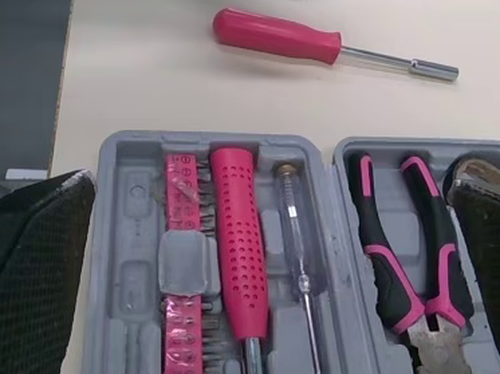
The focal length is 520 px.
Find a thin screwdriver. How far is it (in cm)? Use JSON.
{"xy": [240, 30], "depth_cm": 34.5}
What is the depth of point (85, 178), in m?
0.099
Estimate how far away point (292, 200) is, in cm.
27.8
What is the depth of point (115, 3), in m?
0.370
